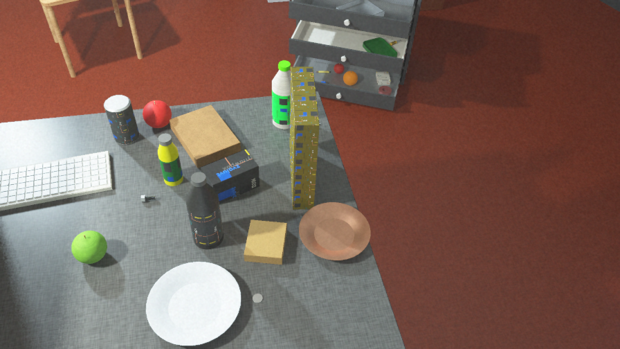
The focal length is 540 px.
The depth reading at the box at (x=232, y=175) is 4.2 feet.
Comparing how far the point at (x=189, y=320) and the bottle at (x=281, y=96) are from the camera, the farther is the bottle at (x=281, y=96).
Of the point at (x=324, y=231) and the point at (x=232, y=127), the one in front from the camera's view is the point at (x=324, y=231).
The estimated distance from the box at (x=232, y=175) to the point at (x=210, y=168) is 0.2 feet.
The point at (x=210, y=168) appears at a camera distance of 4.2 feet.
